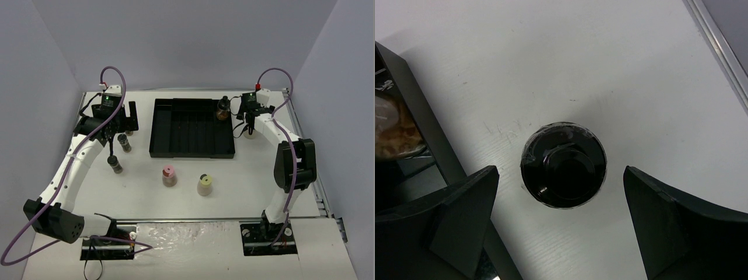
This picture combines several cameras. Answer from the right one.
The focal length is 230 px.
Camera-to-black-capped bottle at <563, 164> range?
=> 5 inches
